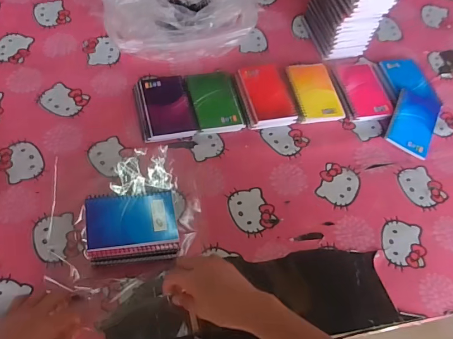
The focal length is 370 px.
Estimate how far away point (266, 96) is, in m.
0.699
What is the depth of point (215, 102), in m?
0.690
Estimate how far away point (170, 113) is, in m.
0.674
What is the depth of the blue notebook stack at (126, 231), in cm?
56.3
